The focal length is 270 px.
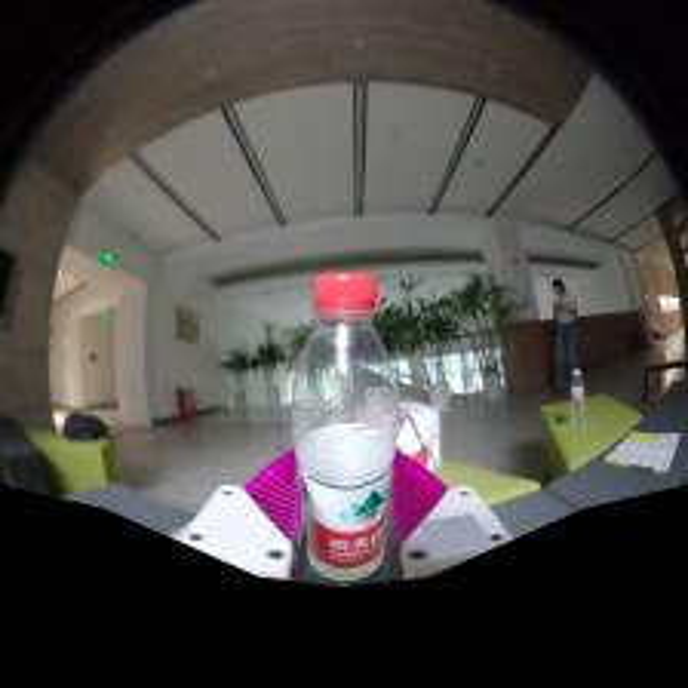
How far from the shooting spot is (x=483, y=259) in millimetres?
5537

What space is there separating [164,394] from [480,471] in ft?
16.12

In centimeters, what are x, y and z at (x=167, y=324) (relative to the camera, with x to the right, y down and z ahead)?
(-329.2, -35.3, 419.7)

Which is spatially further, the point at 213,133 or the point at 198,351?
the point at 198,351

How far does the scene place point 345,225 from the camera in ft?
13.54

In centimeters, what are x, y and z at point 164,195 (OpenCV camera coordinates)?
(-236.7, -194.3, 248.9)

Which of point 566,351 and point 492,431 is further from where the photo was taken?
point 566,351

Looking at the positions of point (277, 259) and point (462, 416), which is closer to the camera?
point (462, 416)

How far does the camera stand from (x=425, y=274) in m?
6.38

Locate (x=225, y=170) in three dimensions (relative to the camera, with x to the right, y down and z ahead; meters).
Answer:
(-1.402, -2.037, 2.445)

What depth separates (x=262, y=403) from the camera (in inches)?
266.43

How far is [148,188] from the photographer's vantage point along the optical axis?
2243mm

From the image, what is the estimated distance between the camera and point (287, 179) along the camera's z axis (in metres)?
2.88

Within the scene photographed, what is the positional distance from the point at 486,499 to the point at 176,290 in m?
5.63

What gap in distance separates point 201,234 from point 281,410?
3898 millimetres

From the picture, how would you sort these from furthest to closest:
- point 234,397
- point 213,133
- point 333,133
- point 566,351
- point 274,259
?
point 234,397 → point 274,259 → point 566,351 → point 333,133 → point 213,133

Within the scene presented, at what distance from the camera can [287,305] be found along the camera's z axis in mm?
8011

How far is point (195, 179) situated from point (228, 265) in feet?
9.07

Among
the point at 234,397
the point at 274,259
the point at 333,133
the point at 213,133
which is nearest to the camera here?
the point at 213,133

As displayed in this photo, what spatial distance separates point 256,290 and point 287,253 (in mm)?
1929

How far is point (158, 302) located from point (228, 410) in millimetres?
3031

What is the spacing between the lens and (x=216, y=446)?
2645 millimetres

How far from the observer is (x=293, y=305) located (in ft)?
26.42
